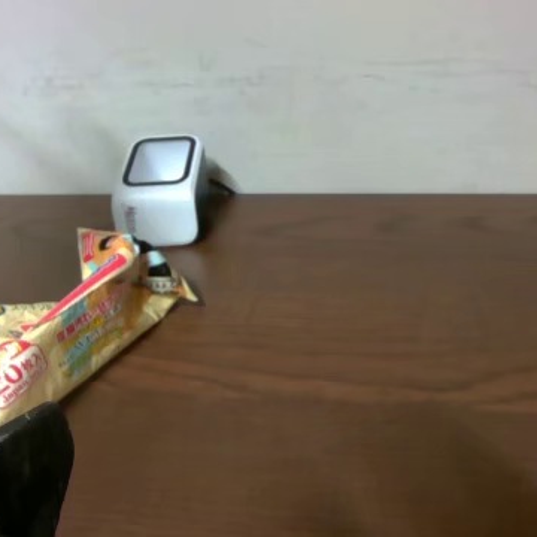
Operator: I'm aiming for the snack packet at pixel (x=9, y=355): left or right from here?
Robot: left
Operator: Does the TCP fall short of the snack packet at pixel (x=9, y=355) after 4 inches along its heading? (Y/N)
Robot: Y
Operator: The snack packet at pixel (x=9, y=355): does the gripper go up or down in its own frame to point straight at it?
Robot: down
